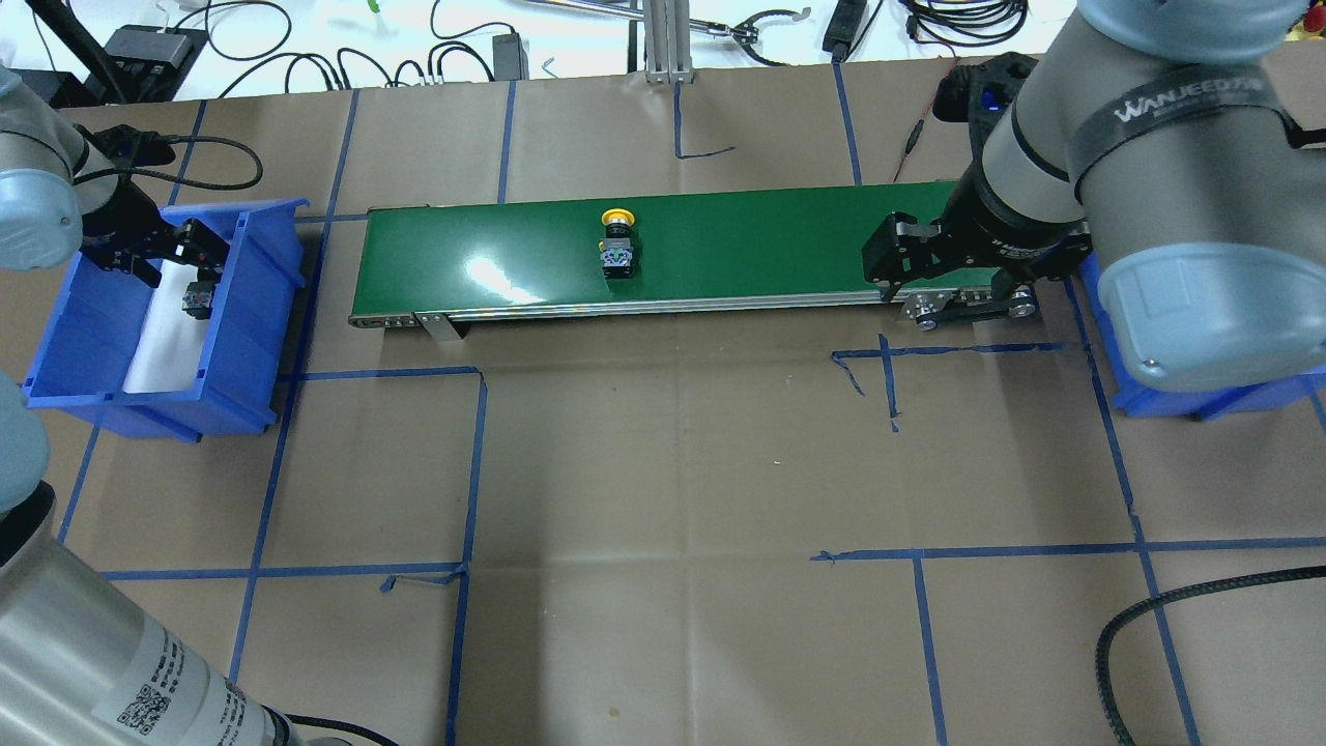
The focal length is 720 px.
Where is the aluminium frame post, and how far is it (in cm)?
(667, 25), 97.8 cm
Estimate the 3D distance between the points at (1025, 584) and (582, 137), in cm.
80.1
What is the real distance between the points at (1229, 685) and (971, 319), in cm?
44.4
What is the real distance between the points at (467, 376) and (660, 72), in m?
0.523
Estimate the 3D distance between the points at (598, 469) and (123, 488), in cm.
57.1
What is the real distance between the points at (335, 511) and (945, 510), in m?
0.688
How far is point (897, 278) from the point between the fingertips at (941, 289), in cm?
7.0
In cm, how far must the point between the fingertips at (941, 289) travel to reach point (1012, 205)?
18.0
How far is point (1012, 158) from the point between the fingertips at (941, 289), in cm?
20.5
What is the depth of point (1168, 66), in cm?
29.9
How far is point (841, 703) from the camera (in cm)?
72.0
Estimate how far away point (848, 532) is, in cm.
79.2
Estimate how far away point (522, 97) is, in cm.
108.1
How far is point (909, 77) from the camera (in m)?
1.049
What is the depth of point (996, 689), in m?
0.720
